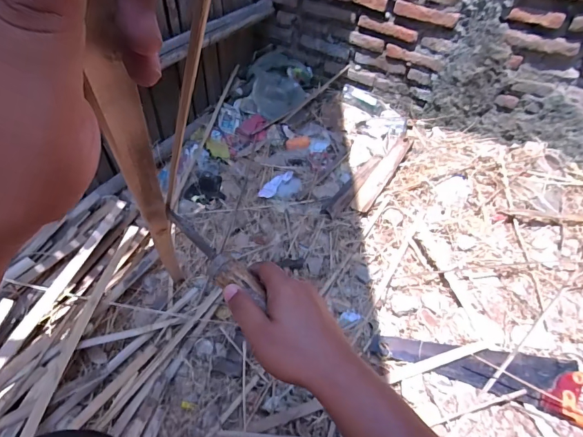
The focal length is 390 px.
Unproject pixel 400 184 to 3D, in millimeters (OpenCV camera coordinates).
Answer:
(335, -105, 1188)

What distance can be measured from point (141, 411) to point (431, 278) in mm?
711

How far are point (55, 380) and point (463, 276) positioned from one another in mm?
912

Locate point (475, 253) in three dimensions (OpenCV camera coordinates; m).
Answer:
(0.483, 0.093, 1.018)

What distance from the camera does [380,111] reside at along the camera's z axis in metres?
1.46

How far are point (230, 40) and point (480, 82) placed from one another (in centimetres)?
86.6

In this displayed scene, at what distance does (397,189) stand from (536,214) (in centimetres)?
39.8

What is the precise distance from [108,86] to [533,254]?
1.12 m

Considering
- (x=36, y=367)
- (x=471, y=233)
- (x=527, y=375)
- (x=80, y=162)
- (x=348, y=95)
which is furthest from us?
(x=348, y=95)

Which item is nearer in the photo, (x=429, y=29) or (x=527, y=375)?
(x=527, y=375)

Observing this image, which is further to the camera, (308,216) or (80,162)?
(308,216)

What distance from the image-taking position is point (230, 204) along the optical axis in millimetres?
1118

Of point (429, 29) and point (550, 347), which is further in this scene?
point (429, 29)

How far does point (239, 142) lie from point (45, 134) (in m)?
1.21

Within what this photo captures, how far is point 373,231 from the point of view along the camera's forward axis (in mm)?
1070

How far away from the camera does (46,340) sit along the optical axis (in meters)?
0.73

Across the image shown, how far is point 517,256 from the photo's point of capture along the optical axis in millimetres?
1015

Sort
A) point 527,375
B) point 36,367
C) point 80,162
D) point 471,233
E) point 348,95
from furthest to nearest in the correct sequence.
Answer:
point 348,95 > point 471,233 > point 527,375 > point 36,367 > point 80,162

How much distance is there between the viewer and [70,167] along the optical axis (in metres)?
0.12

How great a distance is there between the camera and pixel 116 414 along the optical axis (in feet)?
2.41

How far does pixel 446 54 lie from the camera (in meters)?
1.27

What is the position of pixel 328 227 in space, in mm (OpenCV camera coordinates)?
(101, 24, 1064)

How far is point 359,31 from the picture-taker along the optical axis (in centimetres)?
137.6
